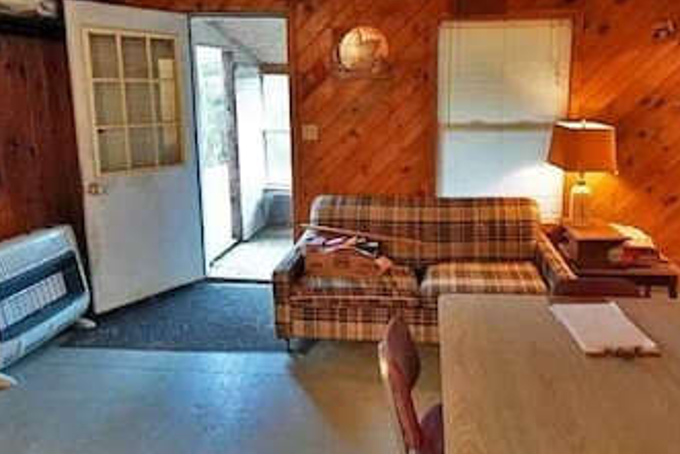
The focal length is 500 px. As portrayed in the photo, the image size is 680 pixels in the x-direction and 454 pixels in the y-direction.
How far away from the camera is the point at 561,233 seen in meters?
3.16

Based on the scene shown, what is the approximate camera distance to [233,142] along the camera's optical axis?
5.02m

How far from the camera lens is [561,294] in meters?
1.96

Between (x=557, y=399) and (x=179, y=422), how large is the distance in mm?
1819

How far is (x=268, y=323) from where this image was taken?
346 cm

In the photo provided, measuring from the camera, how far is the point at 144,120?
3590mm

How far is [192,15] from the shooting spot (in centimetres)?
358

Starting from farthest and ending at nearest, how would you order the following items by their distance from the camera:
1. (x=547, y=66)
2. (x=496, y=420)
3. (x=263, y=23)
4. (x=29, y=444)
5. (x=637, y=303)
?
(x=263, y=23), (x=547, y=66), (x=29, y=444), (x=637, y=303), (x=496, y=420)

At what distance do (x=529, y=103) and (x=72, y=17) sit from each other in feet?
9.66

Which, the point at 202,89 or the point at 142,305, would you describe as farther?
the point at 202,89

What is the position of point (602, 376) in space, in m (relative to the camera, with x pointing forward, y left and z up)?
(1.39, -0.75, -0.42)

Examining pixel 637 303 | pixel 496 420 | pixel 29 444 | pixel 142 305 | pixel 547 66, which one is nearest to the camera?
pixel 496 420

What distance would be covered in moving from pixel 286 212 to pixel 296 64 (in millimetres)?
2448

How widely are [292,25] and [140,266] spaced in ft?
6.46

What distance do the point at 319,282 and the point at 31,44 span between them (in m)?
2.41

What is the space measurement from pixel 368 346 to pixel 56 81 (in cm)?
275

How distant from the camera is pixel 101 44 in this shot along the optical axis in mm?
3245

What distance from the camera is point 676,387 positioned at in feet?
4.32

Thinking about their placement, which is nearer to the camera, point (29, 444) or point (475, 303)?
point (475, 303)

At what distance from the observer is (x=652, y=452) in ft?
3.63

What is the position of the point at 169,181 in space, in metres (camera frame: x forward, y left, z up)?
(3.76, 1.19, 0.36)

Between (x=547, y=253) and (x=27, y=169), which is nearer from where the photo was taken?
(x=547, y=253)

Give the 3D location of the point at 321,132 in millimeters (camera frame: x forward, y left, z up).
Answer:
(3663, 114, 722)
